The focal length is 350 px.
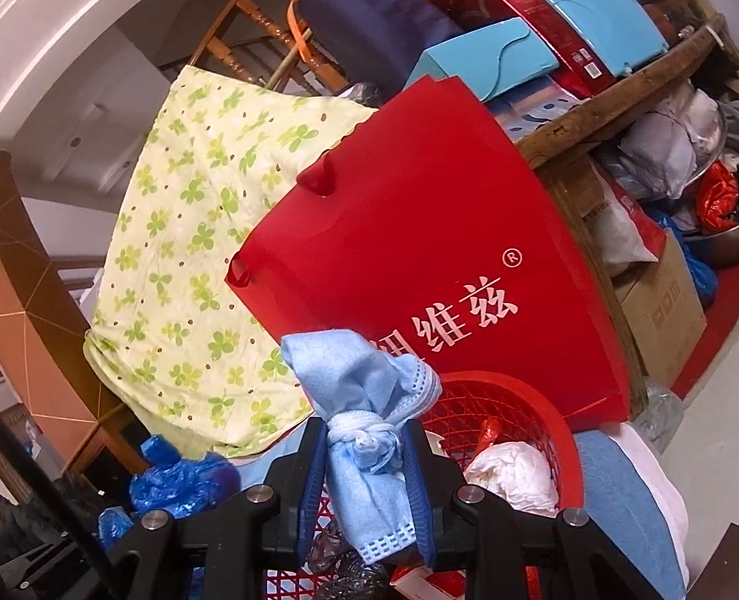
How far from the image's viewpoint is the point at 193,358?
3.786 ft

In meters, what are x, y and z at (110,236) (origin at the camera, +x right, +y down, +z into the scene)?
(-3.040, -0.832, 3.292)

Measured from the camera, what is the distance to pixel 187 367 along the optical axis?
114.8 cm

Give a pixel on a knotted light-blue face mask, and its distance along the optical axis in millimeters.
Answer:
(360,398), 113 millimeters

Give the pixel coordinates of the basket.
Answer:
[561, 431]

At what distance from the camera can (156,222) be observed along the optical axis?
1157 mm

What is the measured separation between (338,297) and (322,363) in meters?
0.172

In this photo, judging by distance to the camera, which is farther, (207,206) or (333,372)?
(207,206)

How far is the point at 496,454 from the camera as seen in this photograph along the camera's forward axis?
0.182 meters

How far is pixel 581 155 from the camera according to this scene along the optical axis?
45.5 cm

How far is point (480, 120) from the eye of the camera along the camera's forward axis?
0.208m

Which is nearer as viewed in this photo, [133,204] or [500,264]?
[500,264]

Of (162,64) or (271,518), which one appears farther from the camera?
(162,64)

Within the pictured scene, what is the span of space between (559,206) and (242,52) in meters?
4.122

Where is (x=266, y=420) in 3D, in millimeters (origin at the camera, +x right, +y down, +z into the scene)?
(-321, 372, 1013)

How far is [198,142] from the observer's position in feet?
3.357

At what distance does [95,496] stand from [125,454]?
0.249 m

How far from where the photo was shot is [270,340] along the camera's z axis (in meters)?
1.143

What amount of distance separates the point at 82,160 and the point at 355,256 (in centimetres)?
338.6
